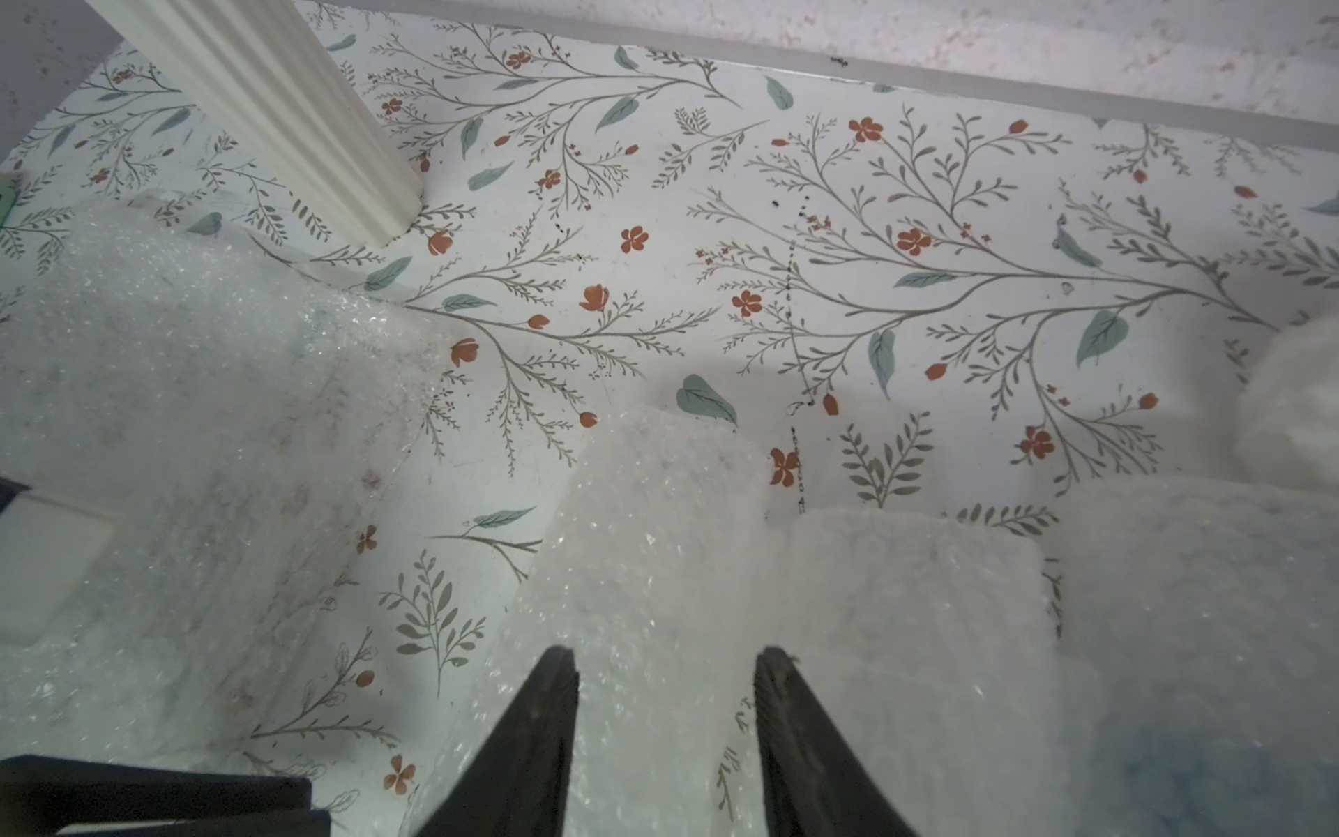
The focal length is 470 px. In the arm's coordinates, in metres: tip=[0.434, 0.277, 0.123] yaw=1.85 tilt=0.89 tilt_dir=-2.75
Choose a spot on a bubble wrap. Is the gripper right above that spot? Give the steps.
Bubble wrap: at (216, 393)
Where the gripper would land: (702, 657)
Gap right in the picture ≈ -0.264 m
Gap up in the picture ≈ 0.120 m
Picture right, in the arm's axes = (cos(yaw), sin(yaw)) = (cos(1.85), sin(1.85)) = (-0.276, 0.961)
Picture up, in the arm's axes = (-sin(yaw), cos(yaw)) = (-0.961, -0.276)
Move = gap right × picture right + gap up × picture up = -0.264 × (-0.276, 0.961) + 0.120 × (-0.961, -0.276) = (-0.042, -0.287) m
New position = tip + move = (0.434, 0.277) + (-0.042, -0.287) = (0.392, -0.010) m
Length of the move = √((-0.042)² + (-0.287)²) = 0.290 m
Lined up (within 0.02 m)? 0.290 ≥ 0.02, so no
